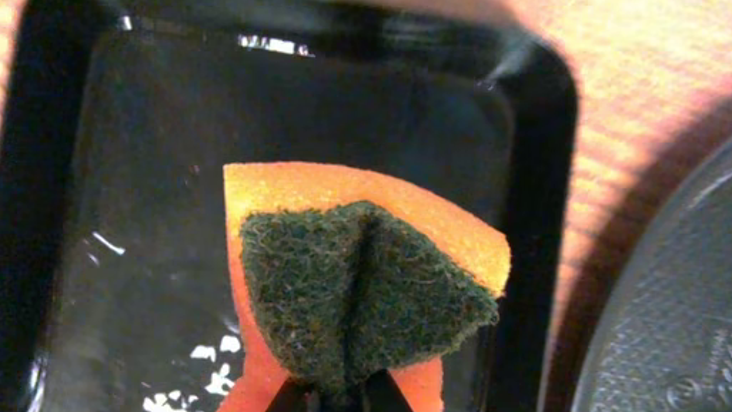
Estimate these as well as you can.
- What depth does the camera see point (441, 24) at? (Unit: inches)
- 6.5 inches
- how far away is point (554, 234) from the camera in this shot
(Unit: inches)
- 6.8 inches
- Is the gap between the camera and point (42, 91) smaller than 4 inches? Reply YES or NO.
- NO
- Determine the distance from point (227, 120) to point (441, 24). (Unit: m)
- 0.089 metres
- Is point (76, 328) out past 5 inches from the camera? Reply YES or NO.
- YES
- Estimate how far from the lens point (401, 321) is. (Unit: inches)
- 3.3 inches
